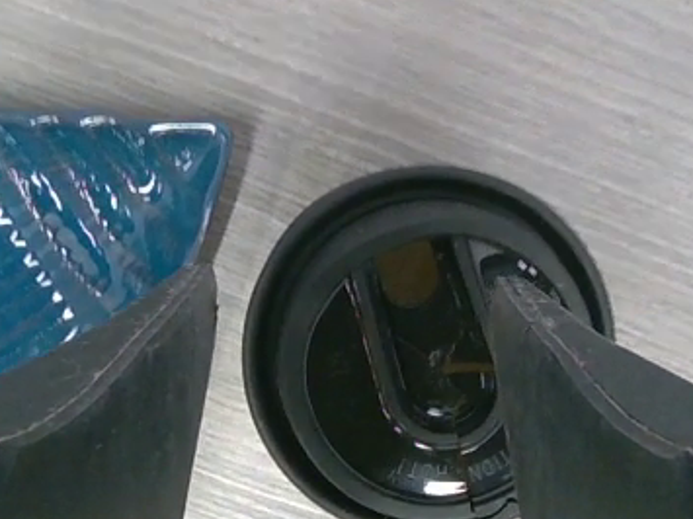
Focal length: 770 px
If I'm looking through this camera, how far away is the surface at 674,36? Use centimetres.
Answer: 28.6 centimetres
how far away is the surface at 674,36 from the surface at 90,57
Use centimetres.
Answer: 22.1 centimetres
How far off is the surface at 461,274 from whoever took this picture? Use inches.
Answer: 7.2 inches
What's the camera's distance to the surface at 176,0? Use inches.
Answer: 10.9 inches
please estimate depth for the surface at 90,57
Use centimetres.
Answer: 27.7 centimetres
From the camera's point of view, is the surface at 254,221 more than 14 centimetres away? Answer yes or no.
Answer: Yes
